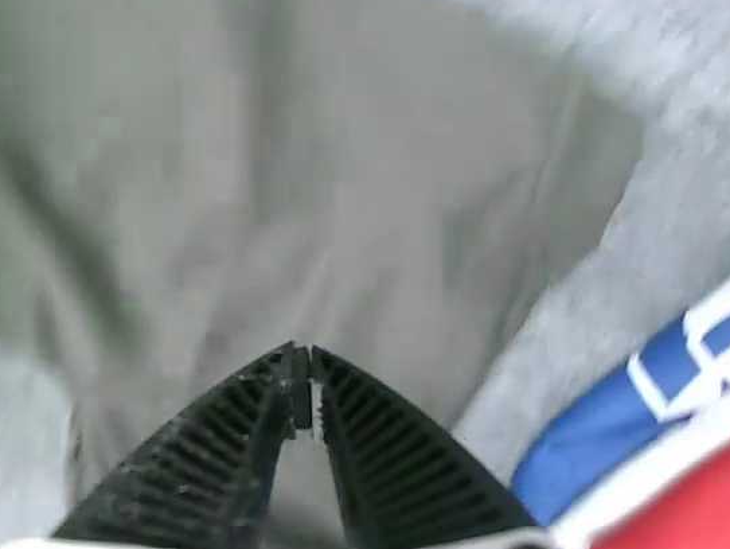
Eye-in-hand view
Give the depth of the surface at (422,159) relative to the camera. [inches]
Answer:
7.9
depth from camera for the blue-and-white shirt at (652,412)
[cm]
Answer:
20.8
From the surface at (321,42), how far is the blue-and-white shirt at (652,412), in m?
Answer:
0.162
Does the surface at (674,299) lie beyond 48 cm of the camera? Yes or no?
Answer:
no
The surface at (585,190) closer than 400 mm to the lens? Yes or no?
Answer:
yes
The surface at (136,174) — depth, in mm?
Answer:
199
